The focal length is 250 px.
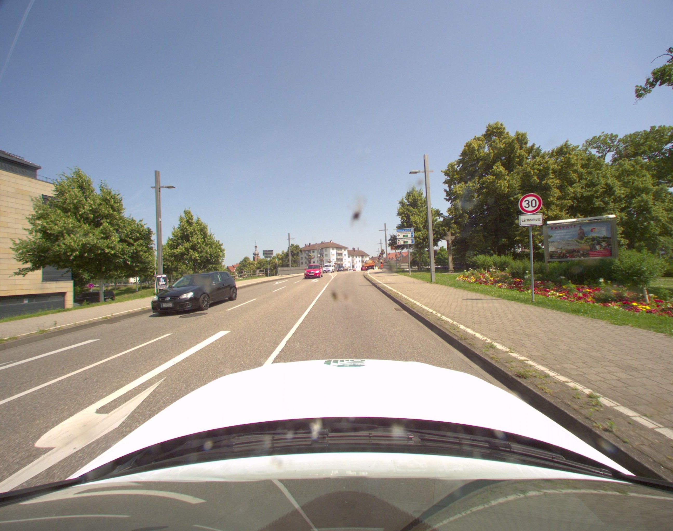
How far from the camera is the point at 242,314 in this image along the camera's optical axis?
831 cm

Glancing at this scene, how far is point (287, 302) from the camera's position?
10.3 m

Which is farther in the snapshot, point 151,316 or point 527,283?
point 527,283

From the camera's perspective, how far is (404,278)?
19.1 metres

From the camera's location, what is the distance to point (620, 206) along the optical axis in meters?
25.1

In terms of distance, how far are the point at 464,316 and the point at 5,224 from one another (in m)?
30.4

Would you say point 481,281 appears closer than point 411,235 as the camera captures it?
Yes

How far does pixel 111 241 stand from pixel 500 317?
731 inches

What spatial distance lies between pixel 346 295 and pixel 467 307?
5887 mm

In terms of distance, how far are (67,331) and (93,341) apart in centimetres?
234

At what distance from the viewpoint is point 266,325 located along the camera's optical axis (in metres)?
6.61

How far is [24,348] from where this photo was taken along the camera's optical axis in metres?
5.87

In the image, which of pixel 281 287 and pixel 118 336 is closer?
pixel 118 336

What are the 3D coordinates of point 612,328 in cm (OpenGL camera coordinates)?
(485, -115, -450)

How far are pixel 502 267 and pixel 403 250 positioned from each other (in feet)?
36.8

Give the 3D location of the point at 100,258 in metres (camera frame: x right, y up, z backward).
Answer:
(-13.43, 0.33, -14.03)

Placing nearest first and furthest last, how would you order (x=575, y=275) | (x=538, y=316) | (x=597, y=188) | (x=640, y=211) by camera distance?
(x=538, y=316), (x=575, y=275), (x=597, y=188), (x=640, y=211)

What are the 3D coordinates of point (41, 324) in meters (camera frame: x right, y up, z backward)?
(-9.36, -1.87, -7.85)

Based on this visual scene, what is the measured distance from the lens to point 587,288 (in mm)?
8966

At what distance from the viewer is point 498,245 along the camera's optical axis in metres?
25.8

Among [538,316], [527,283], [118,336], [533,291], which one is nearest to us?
[538,316]

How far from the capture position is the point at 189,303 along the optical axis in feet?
30.7

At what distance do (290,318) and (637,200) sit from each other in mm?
36681
